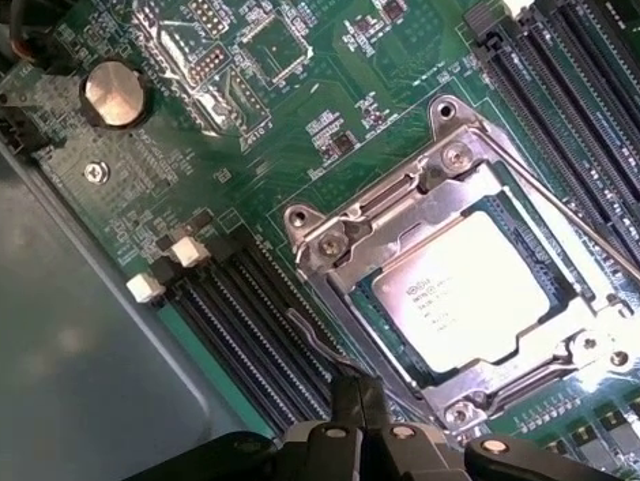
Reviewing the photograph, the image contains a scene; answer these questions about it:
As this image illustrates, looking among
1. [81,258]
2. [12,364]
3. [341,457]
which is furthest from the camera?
[81,258]

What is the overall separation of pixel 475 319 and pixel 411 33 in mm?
88

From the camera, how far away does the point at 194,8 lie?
16.3 centimetres

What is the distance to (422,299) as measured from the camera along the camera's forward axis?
167 mm

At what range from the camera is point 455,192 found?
0.515ft

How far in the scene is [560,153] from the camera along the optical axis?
155 mm

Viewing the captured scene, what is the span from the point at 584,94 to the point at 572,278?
5.4cm

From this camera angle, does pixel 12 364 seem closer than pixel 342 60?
Yes

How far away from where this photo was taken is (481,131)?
153 millimetres

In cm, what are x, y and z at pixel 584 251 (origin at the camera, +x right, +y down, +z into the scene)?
(8.0, 0.3, 16.2)

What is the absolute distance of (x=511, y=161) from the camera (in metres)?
0.147

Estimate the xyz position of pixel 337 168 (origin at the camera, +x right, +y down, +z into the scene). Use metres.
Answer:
(0.005, -0.023, 0.169)

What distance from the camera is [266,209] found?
17.6 cm

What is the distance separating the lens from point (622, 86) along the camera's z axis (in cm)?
14.7

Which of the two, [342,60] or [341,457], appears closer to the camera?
[341,457]

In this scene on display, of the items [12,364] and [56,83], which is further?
[56,83]

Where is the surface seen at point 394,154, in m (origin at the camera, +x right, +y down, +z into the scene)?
(0.023, -0.027, 0.165)

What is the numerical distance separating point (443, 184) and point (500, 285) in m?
0.036

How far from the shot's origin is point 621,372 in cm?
17.1

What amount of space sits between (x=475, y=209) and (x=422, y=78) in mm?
42

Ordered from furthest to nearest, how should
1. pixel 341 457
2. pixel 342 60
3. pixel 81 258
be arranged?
pixel 81 258 → pixel 342 60 → pixel 341 457

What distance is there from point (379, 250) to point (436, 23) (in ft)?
0.225

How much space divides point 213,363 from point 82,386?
0.163ft
